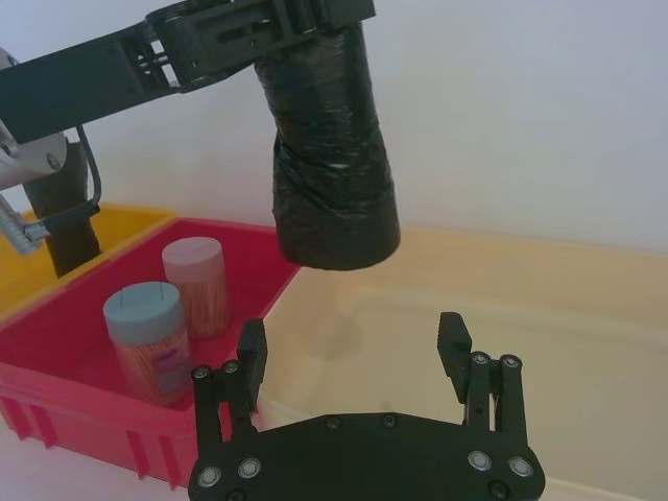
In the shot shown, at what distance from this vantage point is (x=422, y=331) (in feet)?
1.250

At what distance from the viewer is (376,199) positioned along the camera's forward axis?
187 millimetres

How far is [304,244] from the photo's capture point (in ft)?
0.656

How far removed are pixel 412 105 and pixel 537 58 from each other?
10.2 cm

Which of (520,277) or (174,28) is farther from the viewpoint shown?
(520,277)

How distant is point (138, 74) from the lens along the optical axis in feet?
0.485

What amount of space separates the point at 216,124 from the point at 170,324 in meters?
0.239

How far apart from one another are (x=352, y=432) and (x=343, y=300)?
30.7 centimetres

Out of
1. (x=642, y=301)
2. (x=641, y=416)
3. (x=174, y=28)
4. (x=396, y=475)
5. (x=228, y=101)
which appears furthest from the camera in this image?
(x=228, y=101)

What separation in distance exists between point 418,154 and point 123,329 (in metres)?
0.281

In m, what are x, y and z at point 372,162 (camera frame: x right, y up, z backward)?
(0.016, 0.038, -0.180)

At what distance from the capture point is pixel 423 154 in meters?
0.380

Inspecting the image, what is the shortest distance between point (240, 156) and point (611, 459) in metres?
0.410

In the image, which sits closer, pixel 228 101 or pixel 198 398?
pixel 198 398

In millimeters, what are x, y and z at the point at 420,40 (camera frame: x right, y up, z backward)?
(69, 173, -335)

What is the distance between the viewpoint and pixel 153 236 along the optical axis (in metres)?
0.409

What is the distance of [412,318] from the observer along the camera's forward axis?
398mm

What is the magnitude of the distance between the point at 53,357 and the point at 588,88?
460 millimetres

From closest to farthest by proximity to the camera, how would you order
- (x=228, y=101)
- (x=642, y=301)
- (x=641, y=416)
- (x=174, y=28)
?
1. (x=174, y=28)
2. (x=641, y=416)
3. (x=642, y=301)
4. (x=228, y=101)

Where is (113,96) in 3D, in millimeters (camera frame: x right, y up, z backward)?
(-82, 57, -150)

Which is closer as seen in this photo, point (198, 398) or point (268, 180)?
point (198, 398)

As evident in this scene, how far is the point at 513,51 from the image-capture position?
0.316m

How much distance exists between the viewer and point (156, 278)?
0.410m
